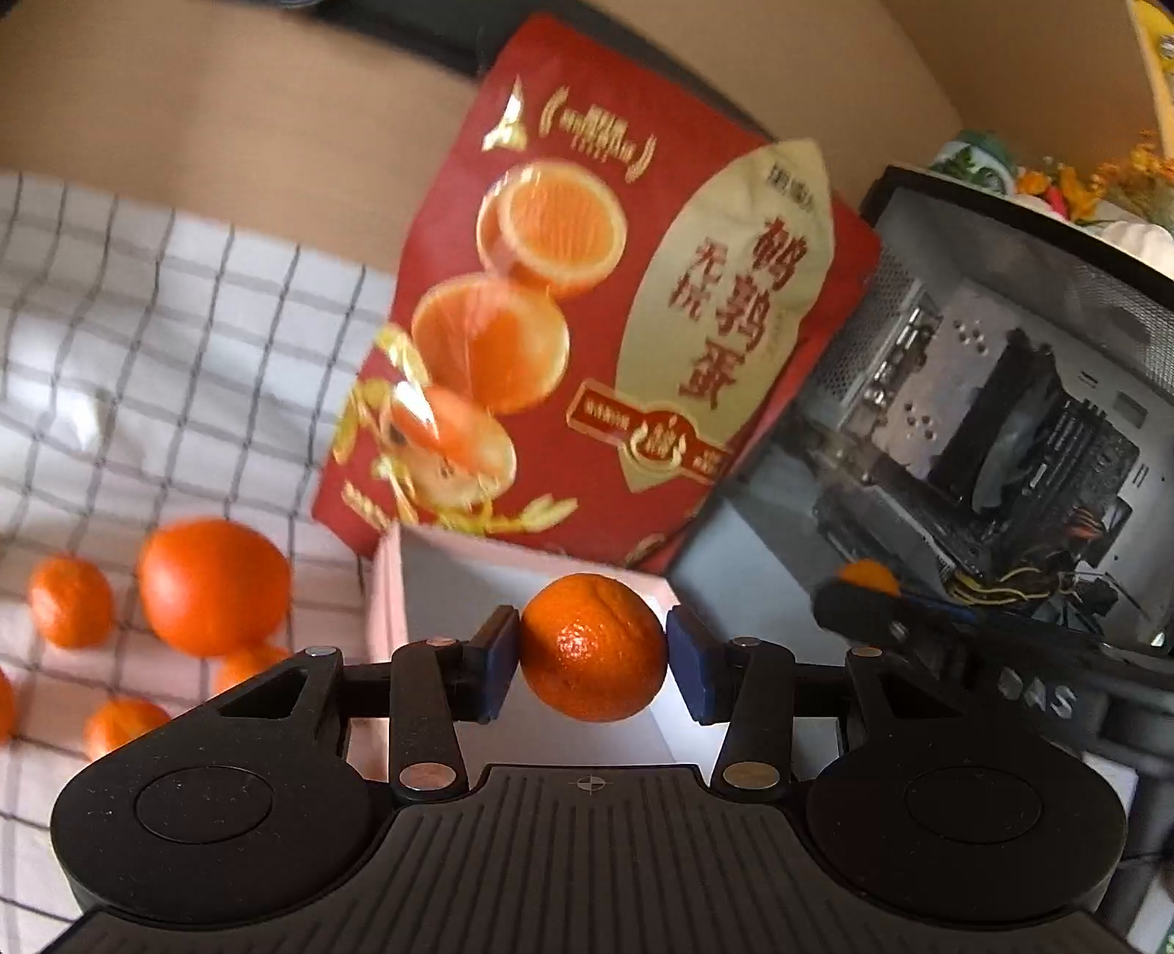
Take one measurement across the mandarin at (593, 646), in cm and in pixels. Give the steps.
Real size ≈ 4.0 cm
Opposite edges: (593, 574), (593, 723)
Apparent size = 723 - 574 = 149 px
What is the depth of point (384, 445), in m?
0.31
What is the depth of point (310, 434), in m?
0.34
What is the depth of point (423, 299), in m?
0.28
